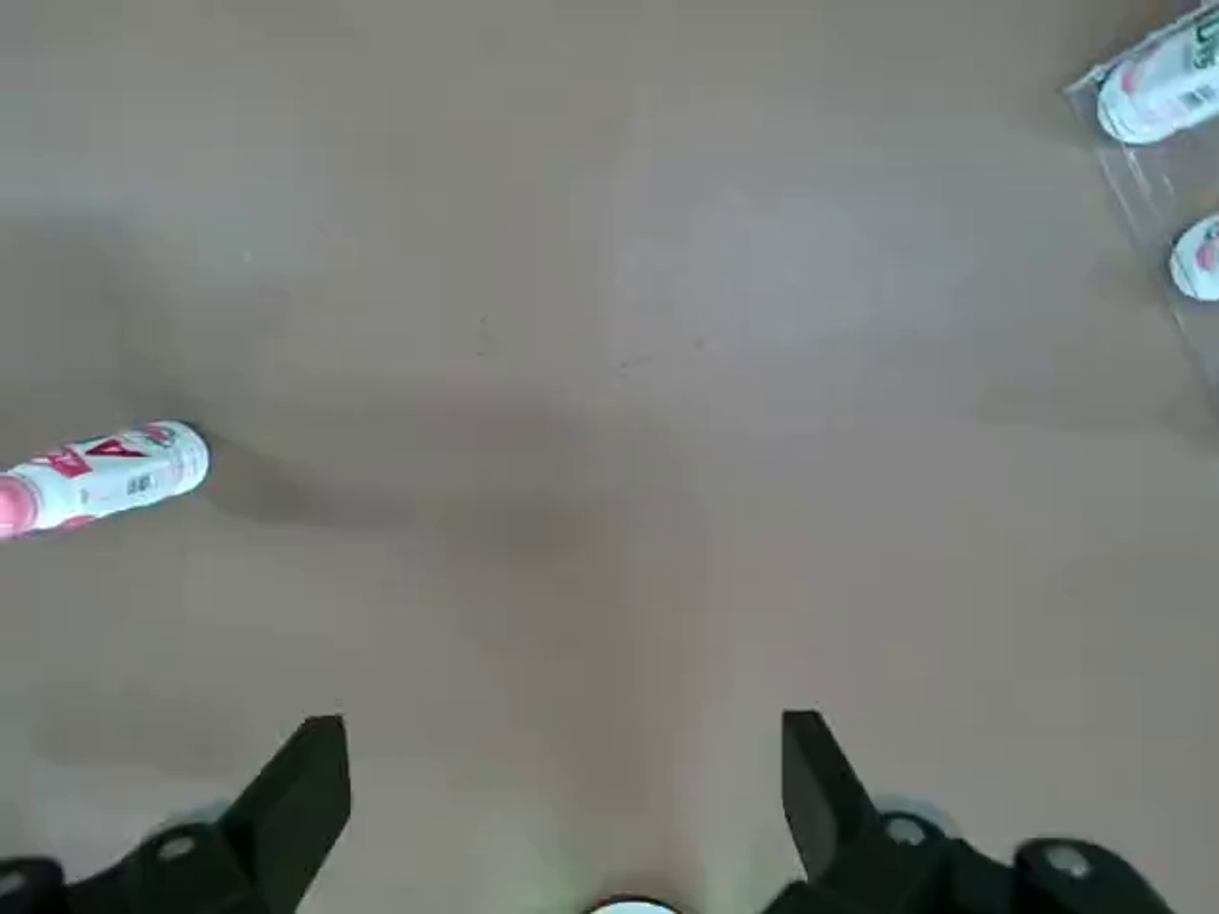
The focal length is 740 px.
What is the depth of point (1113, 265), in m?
0.595
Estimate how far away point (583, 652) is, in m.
0.681
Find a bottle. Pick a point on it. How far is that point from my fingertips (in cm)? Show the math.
Where the fingertips would meet: pixel (571, 718), depth ~ 15.6 cm
Bottle: pixel (105, 475), depth ~ 53.9 cm
Forward = object depth - fingertip depth = 53.9 - 15.6 = 38.3 cm
Right of the fingertips ~ -36.5 cm
Down from the fingertips ~ -4.4 cm
Total distance = sqrt(forward**2 + right**2 + down**2) = sqrt(38.3**2 + (-36.5)**2 + (-4.4)**2) = 53.1 cm
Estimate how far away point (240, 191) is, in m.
0.622
